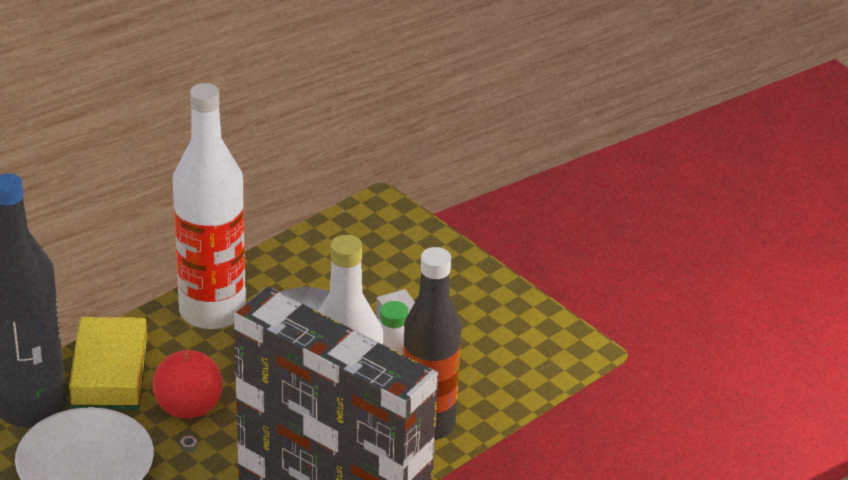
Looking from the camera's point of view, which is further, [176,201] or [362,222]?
[362,222]

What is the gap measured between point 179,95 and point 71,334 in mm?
693

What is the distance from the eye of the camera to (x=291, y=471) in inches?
82.95

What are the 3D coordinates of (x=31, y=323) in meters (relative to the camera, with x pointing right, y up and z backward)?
(-0.404, -0.086, -2.229)

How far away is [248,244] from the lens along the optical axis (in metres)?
3.756

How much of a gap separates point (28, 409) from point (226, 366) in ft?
0.750

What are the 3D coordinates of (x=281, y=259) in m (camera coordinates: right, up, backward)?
(-0.168, -0.023, -2.549)

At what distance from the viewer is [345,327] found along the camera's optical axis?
6.625ft

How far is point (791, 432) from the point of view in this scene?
2.353m

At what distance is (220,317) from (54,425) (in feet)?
0.800

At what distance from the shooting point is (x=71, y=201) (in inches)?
150.88

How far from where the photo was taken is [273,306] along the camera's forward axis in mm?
2039

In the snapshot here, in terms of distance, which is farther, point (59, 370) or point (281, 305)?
point (59, 370)

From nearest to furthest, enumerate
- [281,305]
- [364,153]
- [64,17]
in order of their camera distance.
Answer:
[281,305]
[364,153]
[64,17]

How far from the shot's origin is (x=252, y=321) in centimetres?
202.1

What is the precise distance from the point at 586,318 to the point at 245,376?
550 mm

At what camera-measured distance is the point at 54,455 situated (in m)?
2.280
